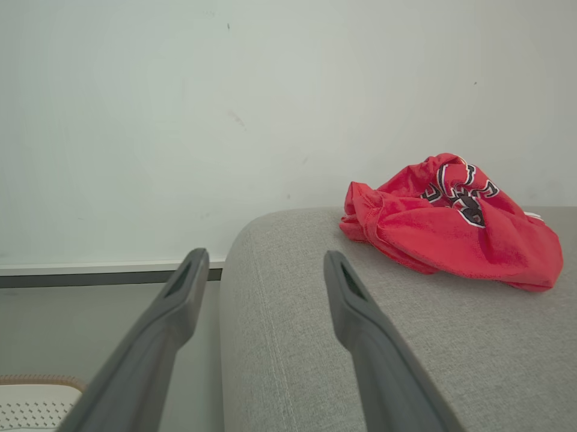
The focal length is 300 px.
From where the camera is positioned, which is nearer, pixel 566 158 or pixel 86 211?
pixel 86 211

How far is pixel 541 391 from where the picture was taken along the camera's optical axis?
202 mm

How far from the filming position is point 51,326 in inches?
23.71

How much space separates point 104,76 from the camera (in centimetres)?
53.9

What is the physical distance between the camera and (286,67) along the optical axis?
0.605 m

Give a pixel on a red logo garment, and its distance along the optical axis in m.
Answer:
(451,221), 0.315 m

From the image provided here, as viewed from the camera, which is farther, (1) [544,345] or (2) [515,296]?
(2) [515,296]

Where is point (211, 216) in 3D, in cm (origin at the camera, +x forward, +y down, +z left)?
(71.9, 0.2, 19.1)

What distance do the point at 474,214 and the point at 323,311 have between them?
0.197 m

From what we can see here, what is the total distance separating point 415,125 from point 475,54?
0.185 m

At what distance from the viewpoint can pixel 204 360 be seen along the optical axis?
0.586 m

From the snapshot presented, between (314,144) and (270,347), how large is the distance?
518 millimetres

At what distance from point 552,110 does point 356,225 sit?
0.780m

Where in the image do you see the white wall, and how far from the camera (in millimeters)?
(66, 120), 554 millimeters

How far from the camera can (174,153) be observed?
63.1cm

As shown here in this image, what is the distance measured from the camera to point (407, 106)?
69.7cm

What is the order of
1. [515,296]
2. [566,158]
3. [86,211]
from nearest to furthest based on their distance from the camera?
1. [515,296]
2. [86,211]
3. [566,158]

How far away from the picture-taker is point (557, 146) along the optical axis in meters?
0.837

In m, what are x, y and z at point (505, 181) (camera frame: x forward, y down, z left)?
(0.857, -0.097, -0.613)
